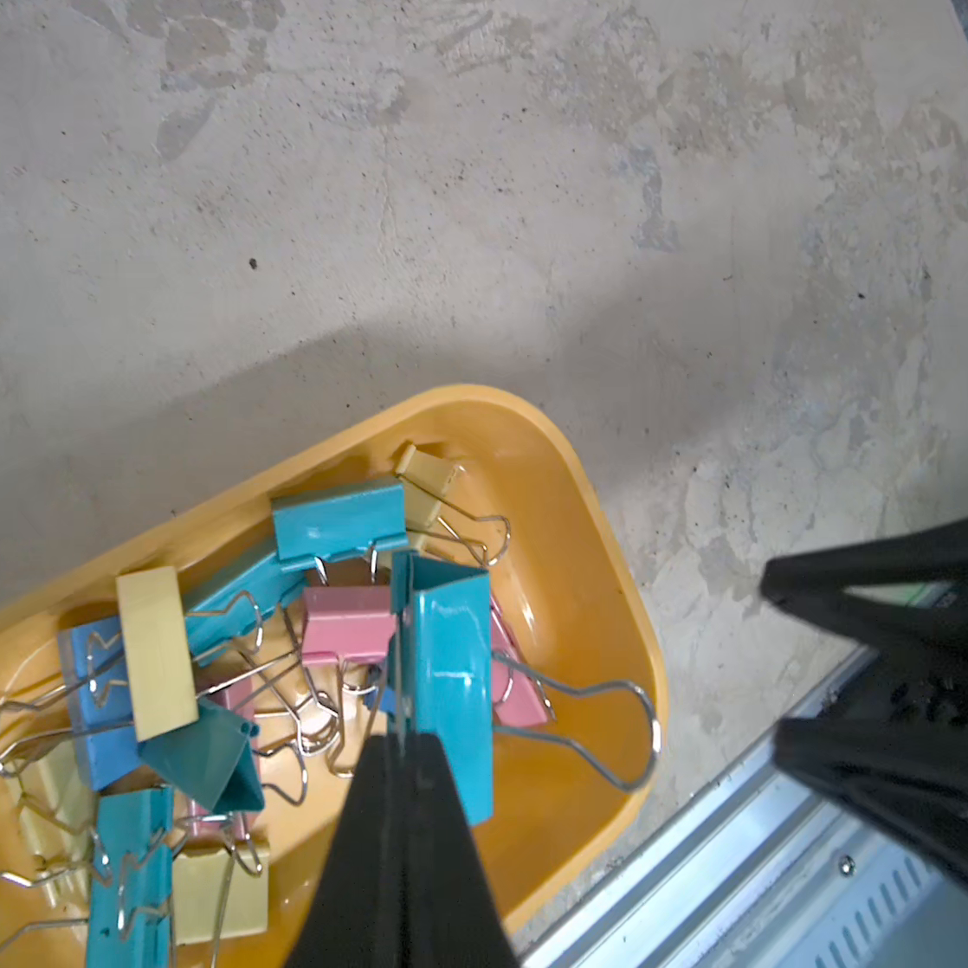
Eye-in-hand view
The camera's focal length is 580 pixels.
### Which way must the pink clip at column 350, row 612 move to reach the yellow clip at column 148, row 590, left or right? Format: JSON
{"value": "left"}

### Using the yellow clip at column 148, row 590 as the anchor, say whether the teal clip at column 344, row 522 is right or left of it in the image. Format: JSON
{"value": "right"}

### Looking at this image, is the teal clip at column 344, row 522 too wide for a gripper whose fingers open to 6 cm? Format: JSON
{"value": false}

